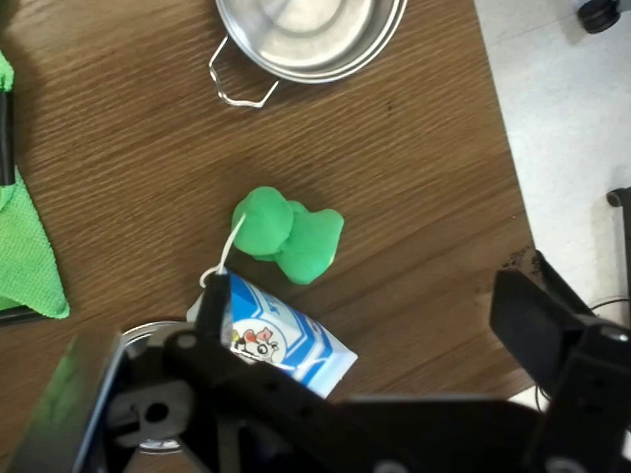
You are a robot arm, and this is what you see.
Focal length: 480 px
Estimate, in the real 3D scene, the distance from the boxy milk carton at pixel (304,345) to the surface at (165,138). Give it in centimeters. I get 14.0 centimeters.
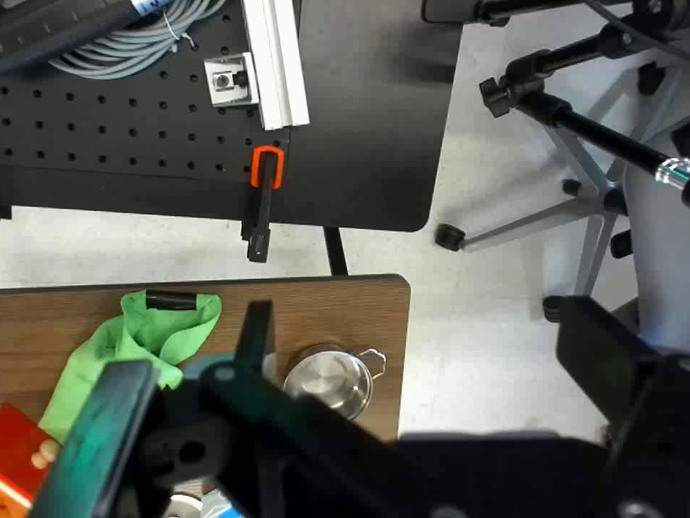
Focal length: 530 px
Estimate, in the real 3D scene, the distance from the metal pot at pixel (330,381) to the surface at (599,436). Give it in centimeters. I get 134.6 centimeters.
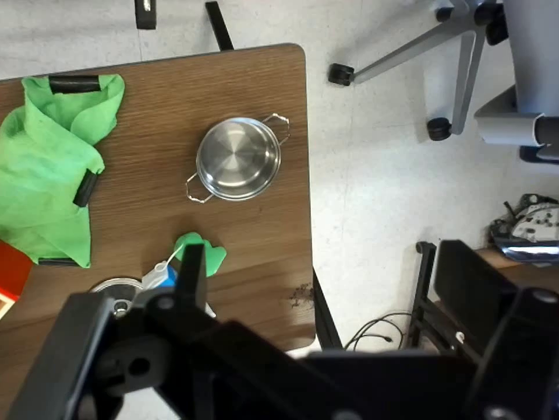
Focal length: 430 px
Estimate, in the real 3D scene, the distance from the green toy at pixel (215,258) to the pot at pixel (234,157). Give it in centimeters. I get 13.4 centimeters.
